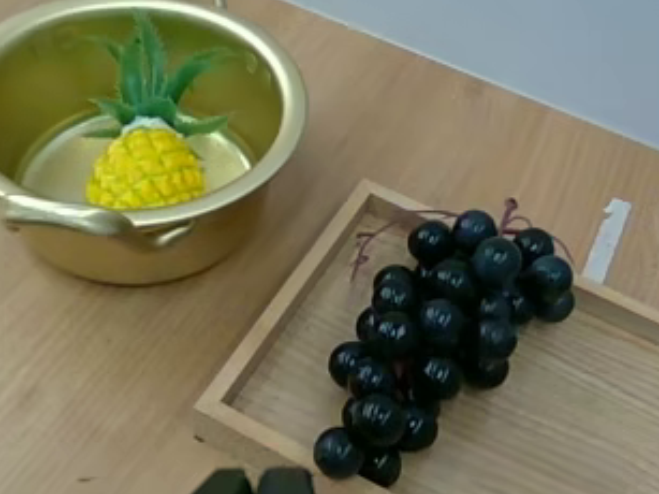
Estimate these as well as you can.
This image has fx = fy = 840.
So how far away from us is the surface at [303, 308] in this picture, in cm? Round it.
40 cm or so.

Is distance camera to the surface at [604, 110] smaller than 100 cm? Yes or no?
Yes

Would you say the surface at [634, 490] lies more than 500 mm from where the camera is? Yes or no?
No

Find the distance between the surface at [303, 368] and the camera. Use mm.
The depth is 378 mm.

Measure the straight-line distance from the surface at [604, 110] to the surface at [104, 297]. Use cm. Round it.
Straight line: 32 cm.

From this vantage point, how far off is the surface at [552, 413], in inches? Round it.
Roughly 15 in from the viewpoint.

